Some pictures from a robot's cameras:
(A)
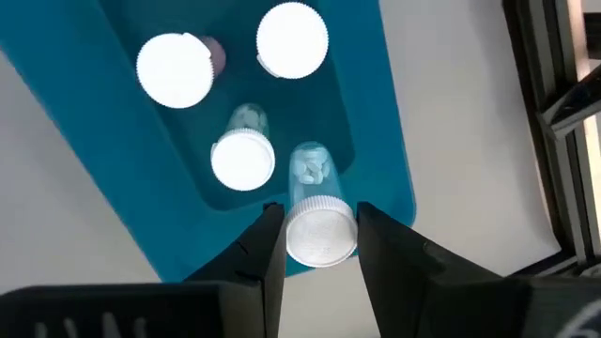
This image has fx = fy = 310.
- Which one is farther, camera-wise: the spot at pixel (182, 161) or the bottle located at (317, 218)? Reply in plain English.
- Of the spot at pixel (182, 161) and the bottle located at (317, 218), the camera is farther from the spot at pixel (182, 161).
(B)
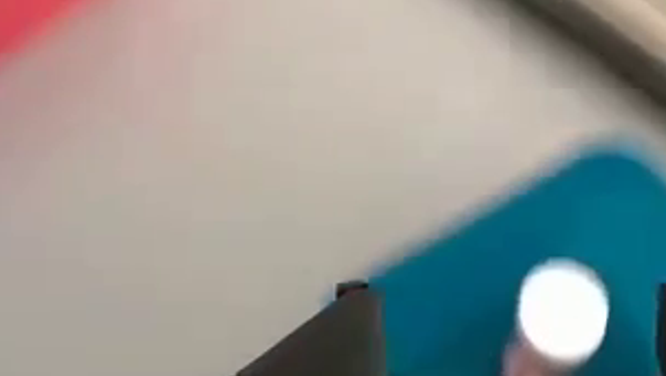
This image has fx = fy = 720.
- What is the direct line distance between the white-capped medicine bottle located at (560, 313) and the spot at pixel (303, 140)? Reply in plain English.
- Taking depth into account, the white-capped medicine bottle located at (560, 313) and the spot at pixel (303, 140) are 14.6 cm apart.
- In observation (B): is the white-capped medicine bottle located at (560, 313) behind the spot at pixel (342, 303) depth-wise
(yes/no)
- yes
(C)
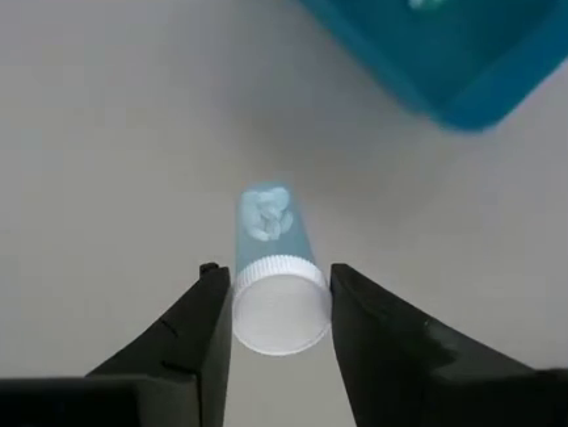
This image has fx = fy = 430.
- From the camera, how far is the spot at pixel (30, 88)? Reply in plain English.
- The z-distance from the camera to the spot at pixel (30, 88) is 27.6 cm.
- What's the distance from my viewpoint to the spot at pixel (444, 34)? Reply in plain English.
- The estimated depth of the spot at pixel (444, 34) from the camera is 22.3 cm.
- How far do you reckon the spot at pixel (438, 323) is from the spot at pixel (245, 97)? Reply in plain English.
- The spot at pixel (438, 323) and the spot at pixel (245, 97) are 20.3 cm apart.
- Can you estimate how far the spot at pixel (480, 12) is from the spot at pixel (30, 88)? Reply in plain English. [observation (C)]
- The distance of the spot at pixel (30, 88) from the spot at pixel (480, 12) is about 27.8 cm.
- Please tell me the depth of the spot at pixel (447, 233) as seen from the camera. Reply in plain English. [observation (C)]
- The spot at pixel (447, 233) has a depth from the camera of 24.4 cm.
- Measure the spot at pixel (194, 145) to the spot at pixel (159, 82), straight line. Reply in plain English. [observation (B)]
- From the spot at pixel (194, 145) to the spot at pixel (159, 82) it is 3.6 cm.
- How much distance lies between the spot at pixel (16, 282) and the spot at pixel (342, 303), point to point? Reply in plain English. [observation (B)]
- Straight-line distance, the spot at pixel (16, 282) to the spot at pixel (342, 303): 21.9 cm.
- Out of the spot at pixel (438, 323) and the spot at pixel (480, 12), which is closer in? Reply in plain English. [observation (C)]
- Between the spot at pixel (480, 12) and the spot at pixel (438, 323), the nearer to the camera turns out to be the spot at pixel (438, 323).
